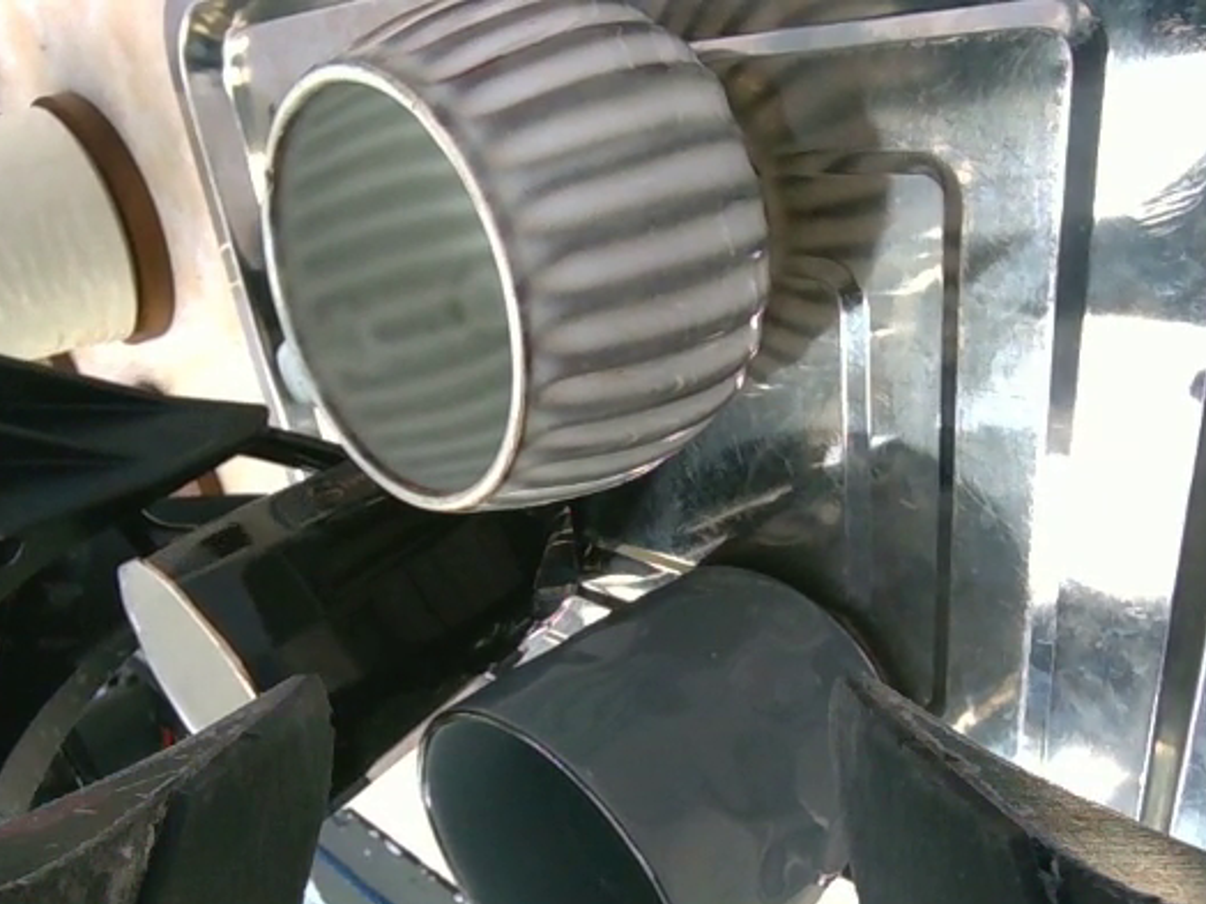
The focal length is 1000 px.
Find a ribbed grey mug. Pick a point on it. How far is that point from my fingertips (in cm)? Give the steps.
Where the fingertips would meet: pixel (579, 696), depth ≈ 14.9 cm
Ribbed grey mug: pixel (521, 224), depth ≈ 15.9 cm
Forward = object depth − fingertip depth = 15.9 − 14.9 = 1.0 cm
Right of the fingertips ≈ -1.0 cm
Down from the fingertips ≈ -7.4 cm
Total distance = √(forward² + right² + down²) = √(1.0² + (-1.0)² + (-7.4)²) = 7.5 cm
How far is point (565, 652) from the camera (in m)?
0.23
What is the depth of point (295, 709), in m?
0.13
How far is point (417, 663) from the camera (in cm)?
22.5
